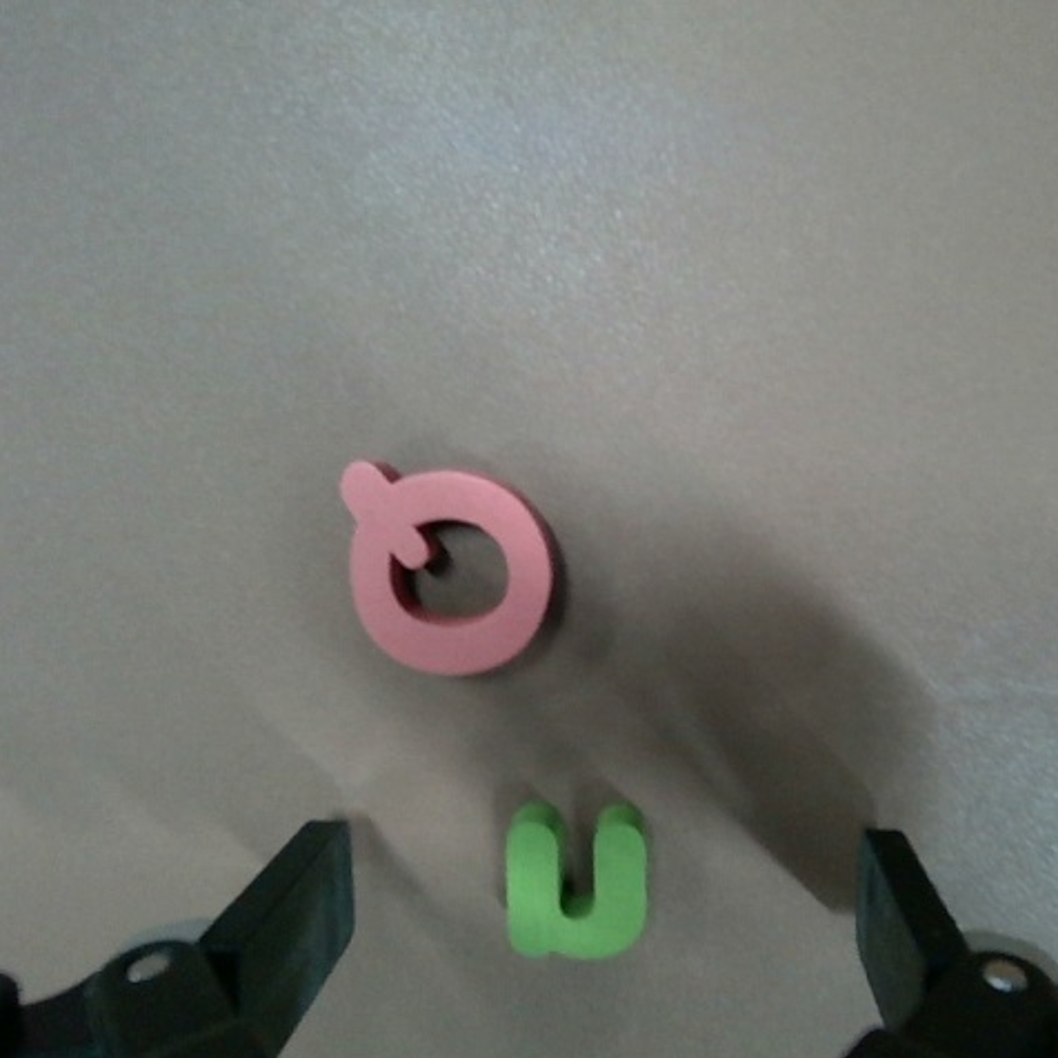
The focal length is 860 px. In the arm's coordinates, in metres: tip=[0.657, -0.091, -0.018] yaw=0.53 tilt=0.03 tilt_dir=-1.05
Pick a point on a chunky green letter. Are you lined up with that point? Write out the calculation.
Chunky green letter: pixel (581, 927)
Where the gripper would land: (606, 868)
Gap right in the image ~ -0.002 m
Gap up in the image ~ 0.000 m
Image right, in the arm's axes = (cos(yaw), sin(yaw)) = (cos(0.53), sin(0.53)) = (0.863, 0.506)
Image up, in the arm's axes = (-sin(yaw), cos(yaw)) = (-0.506, 0.863)
Move = gap right * image right + gap up * image up = -0.002 * (0.863, 0.506) + 0.000 * (-0.506, 0.863) = (-0.002, -0.001) m
Target = tip + move = (0.657, -0.091) + (-0.002, -0.001) = (0.655, -0.092) m
Length of the move = sqrt((-0.002)**2 + (-0.001)**2) = 0.002 m
Lined up (within 0.02 m)? 0.002 < 0.02, so yes
